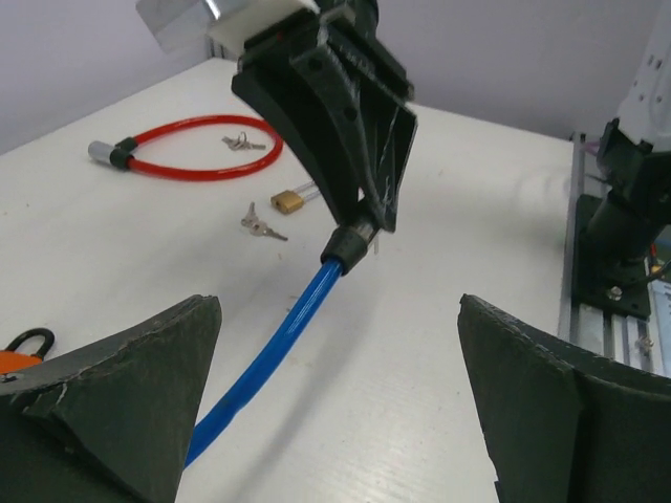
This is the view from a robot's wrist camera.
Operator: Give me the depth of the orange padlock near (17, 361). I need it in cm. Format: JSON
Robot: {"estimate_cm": 30.5}
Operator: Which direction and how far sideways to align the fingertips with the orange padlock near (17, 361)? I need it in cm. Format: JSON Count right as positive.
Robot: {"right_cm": -24.0}
